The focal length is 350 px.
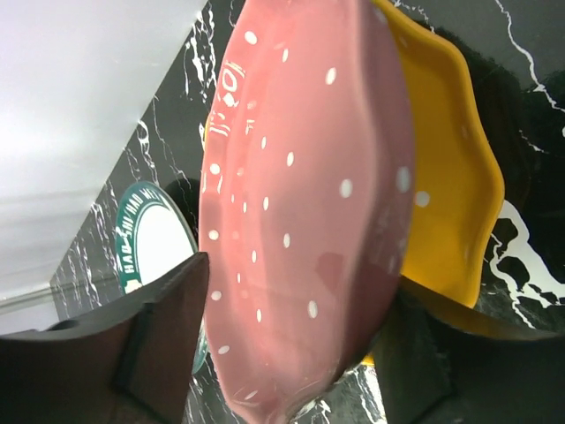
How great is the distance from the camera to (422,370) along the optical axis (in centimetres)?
7.7

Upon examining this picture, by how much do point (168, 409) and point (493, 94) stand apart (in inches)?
6.51

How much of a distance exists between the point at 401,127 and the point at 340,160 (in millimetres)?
21

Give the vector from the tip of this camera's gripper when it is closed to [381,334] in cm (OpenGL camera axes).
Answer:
(3.2, -1.8, 4.2)

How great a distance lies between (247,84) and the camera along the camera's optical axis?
19.6 centimetres

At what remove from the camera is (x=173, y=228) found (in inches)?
13.38

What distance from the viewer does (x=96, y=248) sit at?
0.555 meters

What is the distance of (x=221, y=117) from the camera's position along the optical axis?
218 mm

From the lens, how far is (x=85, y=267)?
2.039 feet

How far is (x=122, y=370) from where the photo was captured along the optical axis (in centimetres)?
6.8

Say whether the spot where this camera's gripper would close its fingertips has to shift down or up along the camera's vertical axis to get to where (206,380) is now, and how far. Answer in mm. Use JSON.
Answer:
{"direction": "down", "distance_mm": 151}

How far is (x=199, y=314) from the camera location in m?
0.130

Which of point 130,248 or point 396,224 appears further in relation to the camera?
point 130,248

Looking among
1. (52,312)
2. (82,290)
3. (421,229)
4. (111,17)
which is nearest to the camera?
(421,229)

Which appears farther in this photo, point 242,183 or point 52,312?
point 52,312

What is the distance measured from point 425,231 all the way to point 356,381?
112 millimetres

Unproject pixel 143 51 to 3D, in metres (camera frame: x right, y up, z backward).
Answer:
(-0.122, 0.140, -0.292)

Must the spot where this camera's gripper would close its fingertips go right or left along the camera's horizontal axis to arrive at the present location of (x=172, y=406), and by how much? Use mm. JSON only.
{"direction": "left", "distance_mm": 31}

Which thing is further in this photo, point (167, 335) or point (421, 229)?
point (421, 229)

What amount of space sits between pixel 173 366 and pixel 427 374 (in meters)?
0.069

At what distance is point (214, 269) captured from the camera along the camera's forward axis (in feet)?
0.718

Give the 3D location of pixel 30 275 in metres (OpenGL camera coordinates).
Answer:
(-0.566, -0.132, -0.758)

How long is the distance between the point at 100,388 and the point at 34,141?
0.374 meters

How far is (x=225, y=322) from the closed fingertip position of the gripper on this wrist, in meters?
0.071

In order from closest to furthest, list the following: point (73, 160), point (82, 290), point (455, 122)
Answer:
point (455, 122) → point (73, 160) → point (82, 290)

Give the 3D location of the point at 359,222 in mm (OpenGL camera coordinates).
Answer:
(20, -2, -94)

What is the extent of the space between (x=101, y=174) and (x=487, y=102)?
456 millimetres
